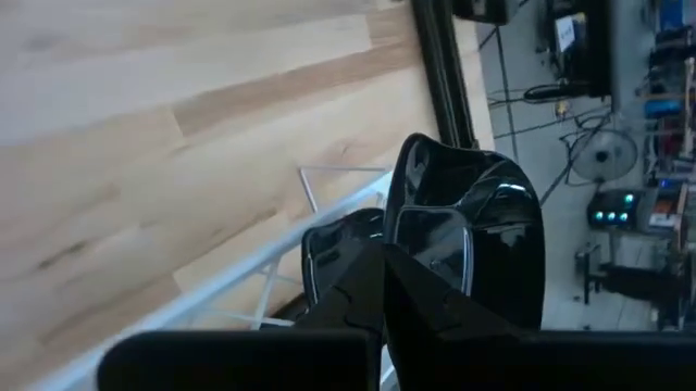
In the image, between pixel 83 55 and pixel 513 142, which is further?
pixel 513 142

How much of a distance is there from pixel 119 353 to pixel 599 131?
166.13 inches

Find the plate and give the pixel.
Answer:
(477, 235)

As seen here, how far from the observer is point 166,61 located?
11.48 inches

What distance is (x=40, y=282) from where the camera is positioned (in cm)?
24.3

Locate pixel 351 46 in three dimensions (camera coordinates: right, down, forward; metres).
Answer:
(0.005, -0.186, 0.432)

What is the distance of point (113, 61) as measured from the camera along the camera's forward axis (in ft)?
0.874

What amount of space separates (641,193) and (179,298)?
4681mm

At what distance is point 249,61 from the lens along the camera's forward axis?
13.45 inches

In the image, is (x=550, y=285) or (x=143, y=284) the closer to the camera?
(x=143, y=284)

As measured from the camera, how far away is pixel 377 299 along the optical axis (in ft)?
0.230

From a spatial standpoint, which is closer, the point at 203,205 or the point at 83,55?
the point at 83,55

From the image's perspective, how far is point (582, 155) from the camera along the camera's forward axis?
345.6 cm

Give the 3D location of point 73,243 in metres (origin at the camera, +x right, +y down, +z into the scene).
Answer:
(-0.199, 0.033, 0.254)

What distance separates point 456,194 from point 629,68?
1075 millimetres

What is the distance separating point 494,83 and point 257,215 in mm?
2524

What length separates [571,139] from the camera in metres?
3.534

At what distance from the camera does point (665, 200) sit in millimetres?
3599
